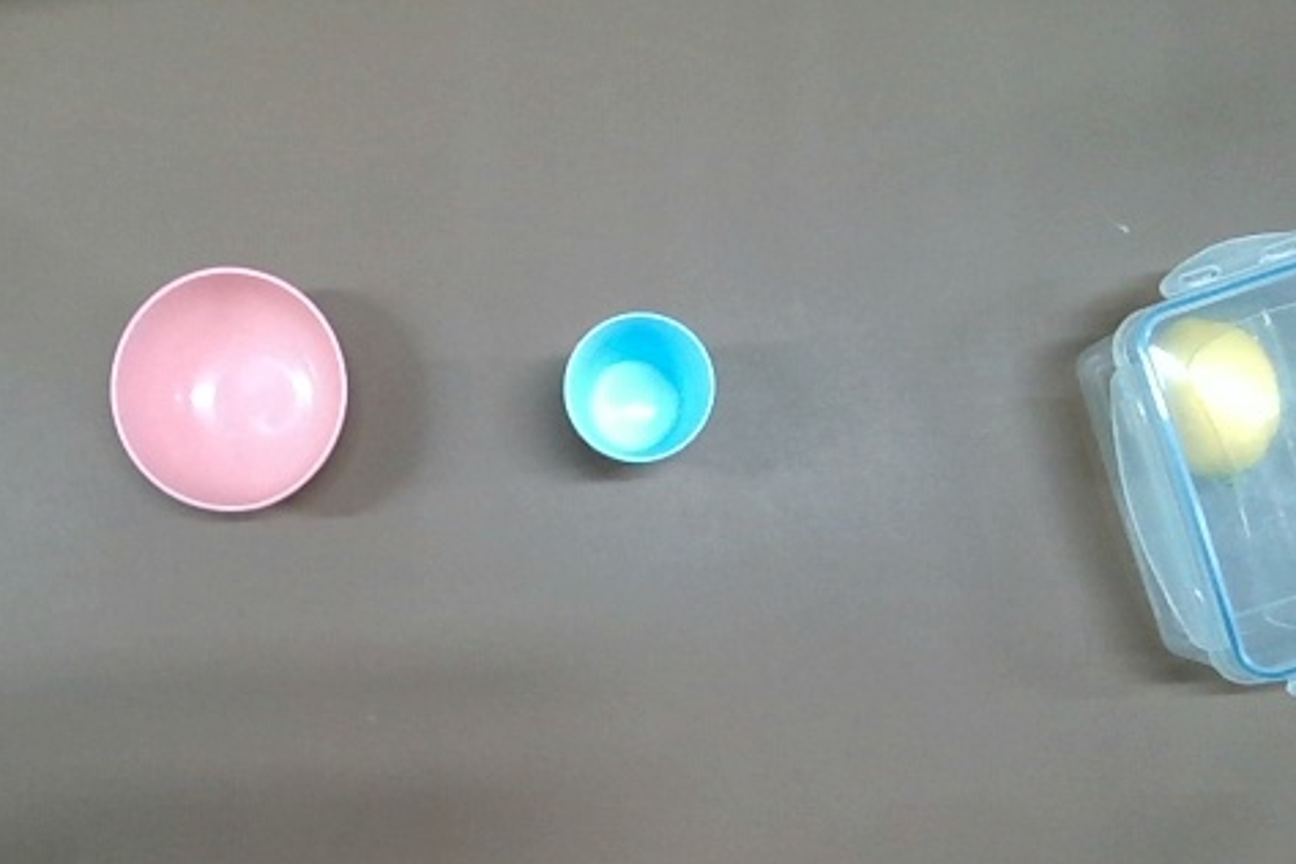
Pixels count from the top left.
Query: Measured lengthwise in real life, which is shorter, the pink bowl at x=228, y=375 or the blue bowl at x=641, y=384?
Result: the blue bowl
Query: Going by the photo, to move the pink bowl at x=228, y=375 to where the blue bowl at x=641, y=384 is, would you go right or left?
Result: right
